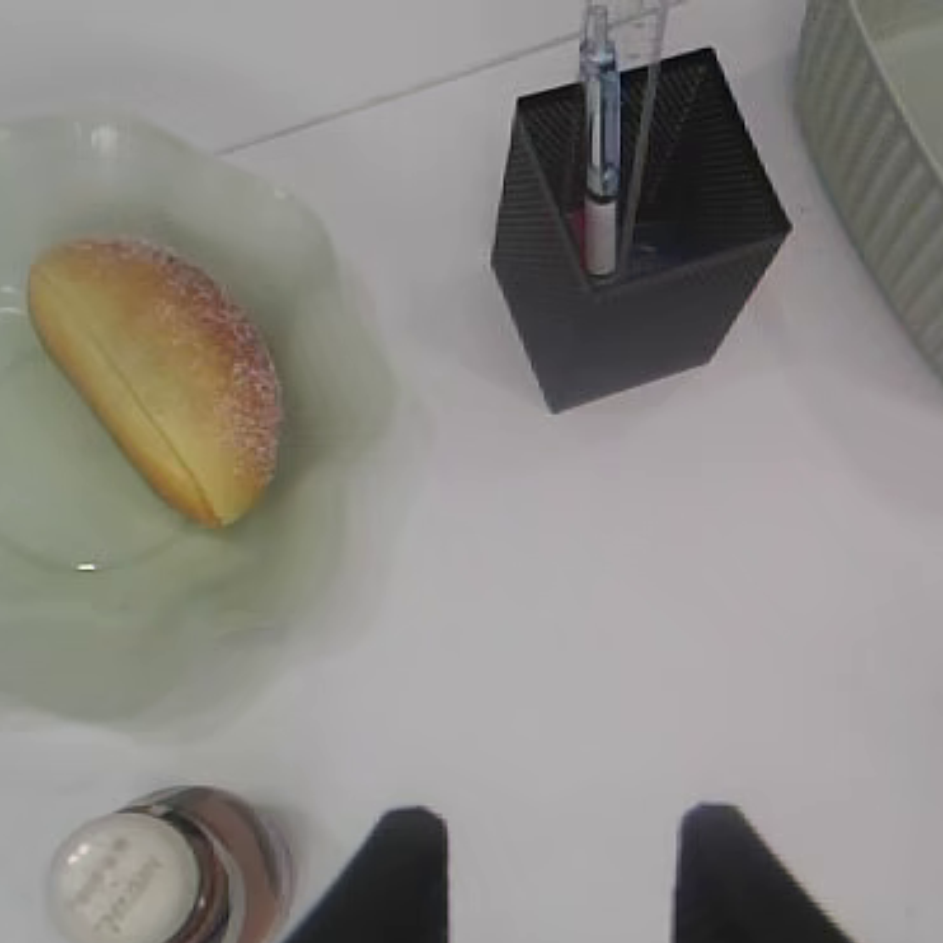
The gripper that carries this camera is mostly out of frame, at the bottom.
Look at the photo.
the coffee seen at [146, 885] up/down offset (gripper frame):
0.095m down
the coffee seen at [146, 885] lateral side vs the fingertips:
Left
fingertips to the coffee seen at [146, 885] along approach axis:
0.137m
